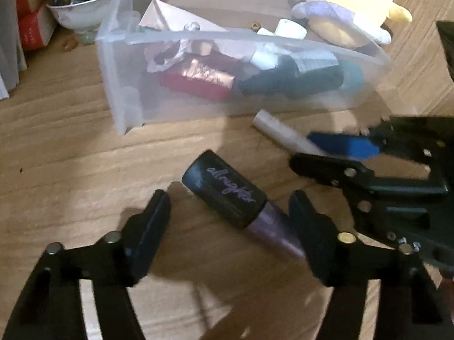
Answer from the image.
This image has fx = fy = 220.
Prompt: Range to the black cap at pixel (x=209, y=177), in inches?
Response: Approx. 4 inches

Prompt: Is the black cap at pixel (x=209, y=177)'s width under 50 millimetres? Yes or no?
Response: Yes

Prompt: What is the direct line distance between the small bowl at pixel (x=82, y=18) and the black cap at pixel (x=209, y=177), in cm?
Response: Approx. 21 centimetres

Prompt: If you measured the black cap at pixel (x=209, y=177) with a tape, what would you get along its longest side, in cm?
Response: Approx. 4 centimetres

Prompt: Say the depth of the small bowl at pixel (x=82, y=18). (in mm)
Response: Approx. 165 millimetres

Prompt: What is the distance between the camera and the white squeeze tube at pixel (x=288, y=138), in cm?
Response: Approx. 16 centimetres

